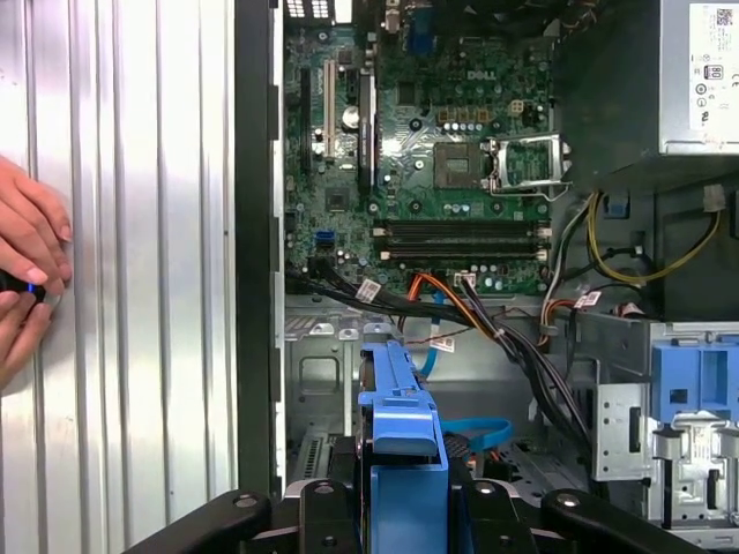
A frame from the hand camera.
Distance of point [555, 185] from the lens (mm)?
It's about 408 mm away.
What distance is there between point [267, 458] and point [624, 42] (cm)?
Estimated: 36.6 cm.
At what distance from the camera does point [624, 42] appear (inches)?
The camera is 12.6 in from point [624, 42].
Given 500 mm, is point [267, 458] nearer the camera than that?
yes
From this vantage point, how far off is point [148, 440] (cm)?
Point [148, 440] sits about 43.4 cm away.
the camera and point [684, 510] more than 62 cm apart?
no
